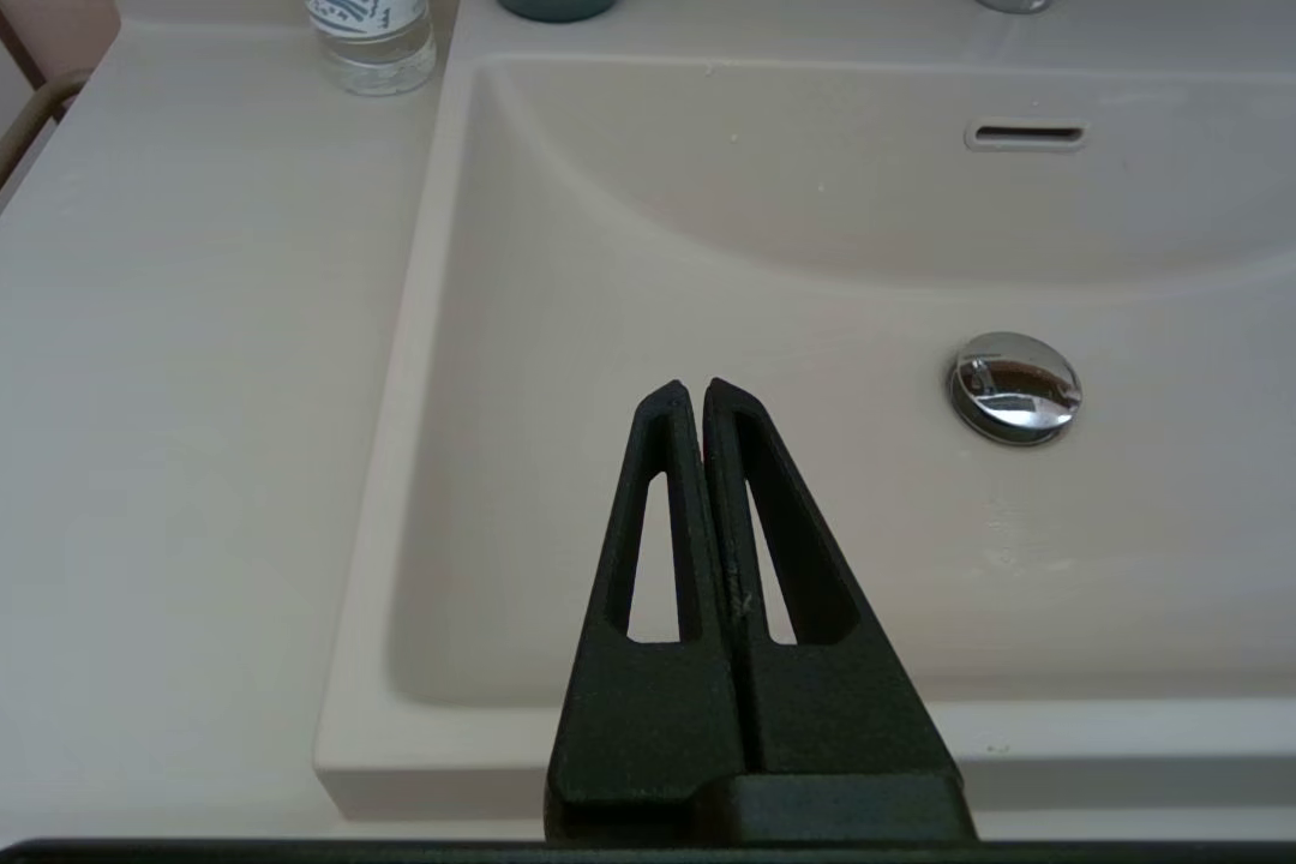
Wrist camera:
Before I pick it up, is the chrome drain plug located at (1015, 389) wider than 17 centimeters? (yes/no)
No
